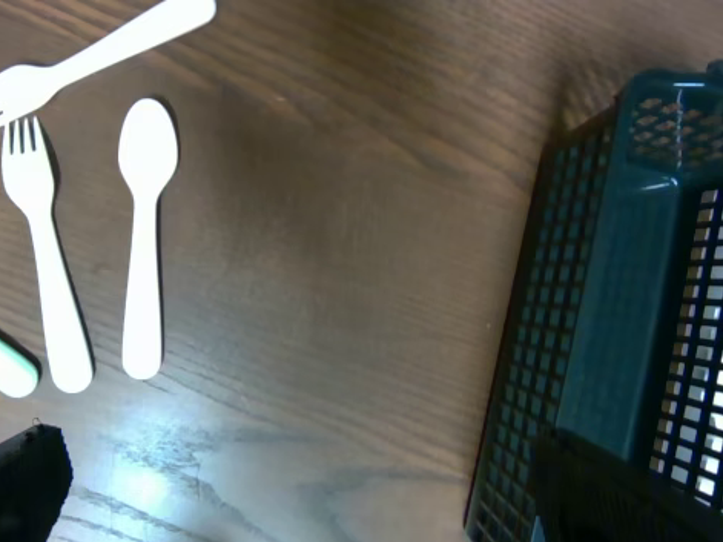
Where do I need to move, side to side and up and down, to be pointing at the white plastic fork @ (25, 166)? left: 6.1 inches, up: 0.2 inches
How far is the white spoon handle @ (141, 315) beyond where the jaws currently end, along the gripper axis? 7.3 inches
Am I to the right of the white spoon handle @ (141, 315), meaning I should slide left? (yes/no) yes
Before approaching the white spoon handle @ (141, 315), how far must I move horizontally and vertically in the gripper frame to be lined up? left: 3.5 inches, down: 3.1 inches
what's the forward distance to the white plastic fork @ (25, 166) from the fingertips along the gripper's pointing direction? 8.4 inches
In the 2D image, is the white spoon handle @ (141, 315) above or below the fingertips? above
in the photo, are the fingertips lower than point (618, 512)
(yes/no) no
